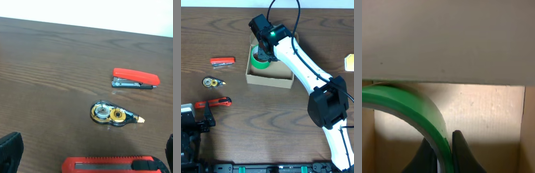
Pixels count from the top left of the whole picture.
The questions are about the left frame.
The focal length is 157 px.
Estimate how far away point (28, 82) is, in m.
0.34
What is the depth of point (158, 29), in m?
0.56
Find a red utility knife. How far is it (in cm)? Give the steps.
Location: (112, 165)
Opposite edges: (62, 164), (164, 164)
Size in pixels = 164 - 62 = 102 px
Actual size ≈ 14.4 cm
Distance from the camera = focal length · actual size / size in pixels = 157 · 14.4 / 102 = 22.2 cm
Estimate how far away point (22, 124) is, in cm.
26.5
